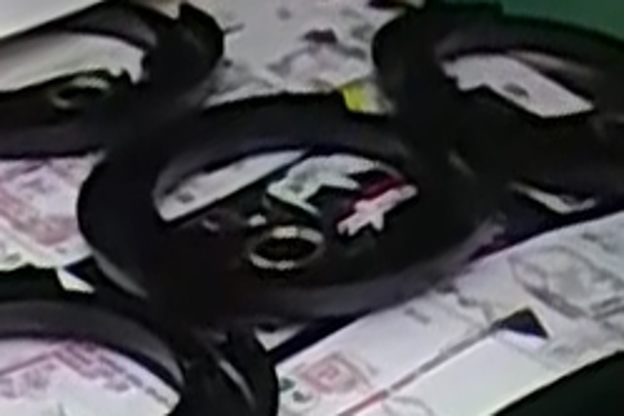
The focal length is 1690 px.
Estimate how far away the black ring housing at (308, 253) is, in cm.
54.4
